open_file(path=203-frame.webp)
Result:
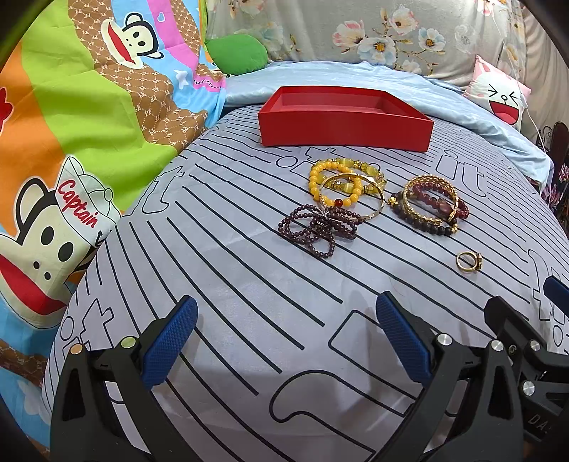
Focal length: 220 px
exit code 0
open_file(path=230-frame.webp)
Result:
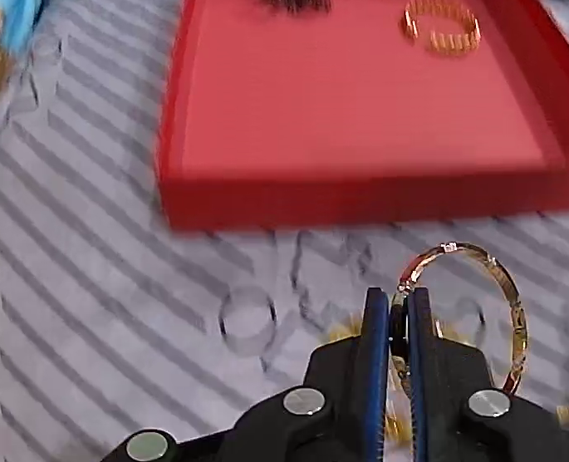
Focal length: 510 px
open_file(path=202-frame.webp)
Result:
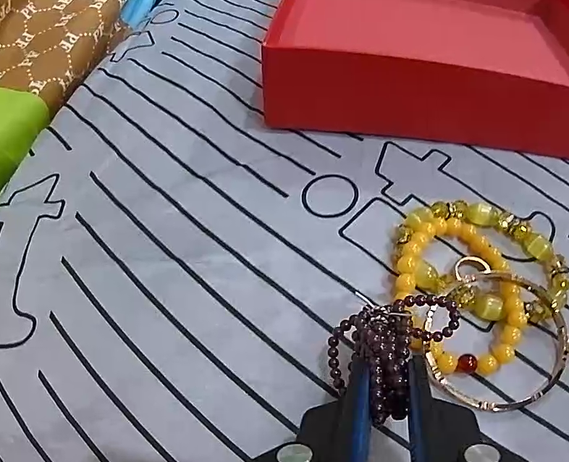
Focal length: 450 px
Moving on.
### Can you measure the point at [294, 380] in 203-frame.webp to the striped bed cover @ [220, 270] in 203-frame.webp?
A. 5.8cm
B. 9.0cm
B

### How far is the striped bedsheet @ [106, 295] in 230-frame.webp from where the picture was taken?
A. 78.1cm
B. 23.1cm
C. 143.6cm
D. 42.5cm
B

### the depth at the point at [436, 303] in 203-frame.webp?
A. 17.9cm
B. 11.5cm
B

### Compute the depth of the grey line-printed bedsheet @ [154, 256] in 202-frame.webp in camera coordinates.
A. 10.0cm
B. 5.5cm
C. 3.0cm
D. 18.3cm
D

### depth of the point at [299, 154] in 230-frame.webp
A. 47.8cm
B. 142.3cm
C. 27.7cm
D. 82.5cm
C

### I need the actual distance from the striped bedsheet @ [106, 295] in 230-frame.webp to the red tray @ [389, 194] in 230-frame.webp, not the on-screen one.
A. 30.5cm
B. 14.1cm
B

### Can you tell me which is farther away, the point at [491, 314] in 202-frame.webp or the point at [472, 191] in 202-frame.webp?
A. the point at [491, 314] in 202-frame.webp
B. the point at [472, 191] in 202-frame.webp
B

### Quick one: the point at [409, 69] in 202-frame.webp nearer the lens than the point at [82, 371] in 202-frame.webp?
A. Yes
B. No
B

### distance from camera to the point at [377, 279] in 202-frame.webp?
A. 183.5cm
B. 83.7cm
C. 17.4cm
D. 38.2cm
C

